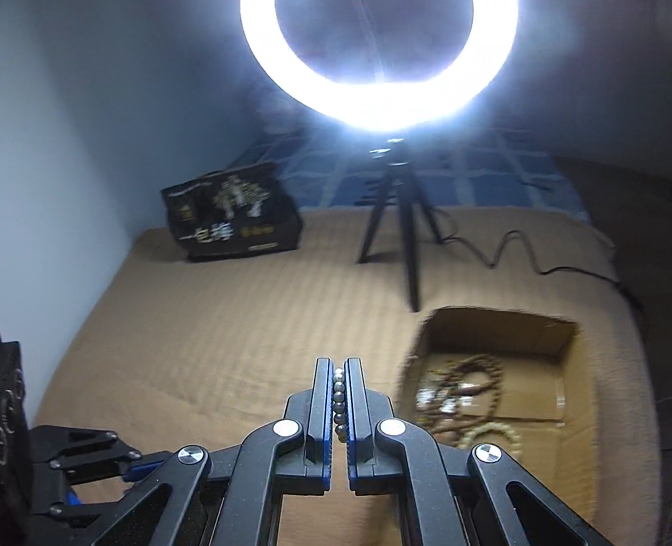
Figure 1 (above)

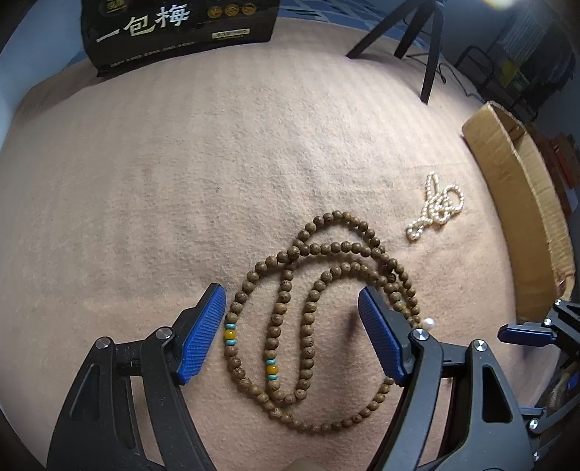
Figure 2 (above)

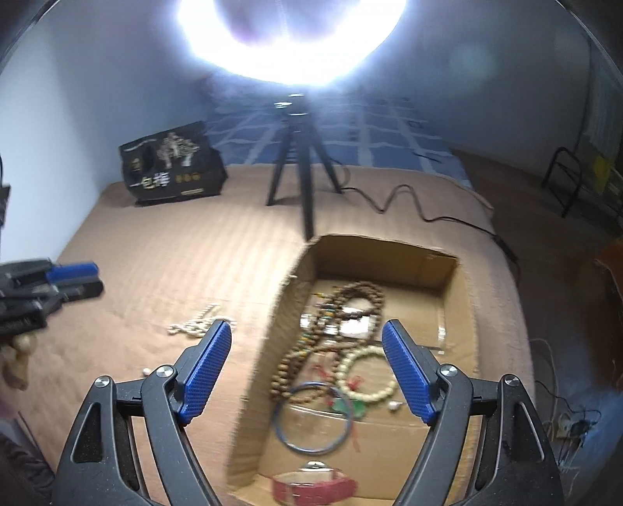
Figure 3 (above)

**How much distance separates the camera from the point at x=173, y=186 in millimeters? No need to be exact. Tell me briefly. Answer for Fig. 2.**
The point at x=173, y=186 sits about 133mm away.

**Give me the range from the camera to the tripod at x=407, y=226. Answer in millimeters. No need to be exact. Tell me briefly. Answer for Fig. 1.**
It's 347mm away.

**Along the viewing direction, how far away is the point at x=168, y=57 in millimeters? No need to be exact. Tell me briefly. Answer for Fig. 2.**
About 181mm from the camera.

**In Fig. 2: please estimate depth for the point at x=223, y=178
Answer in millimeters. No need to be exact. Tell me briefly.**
Looks like 140mm.

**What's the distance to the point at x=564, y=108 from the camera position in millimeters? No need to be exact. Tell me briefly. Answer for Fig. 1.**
Estimated at 1081mm.

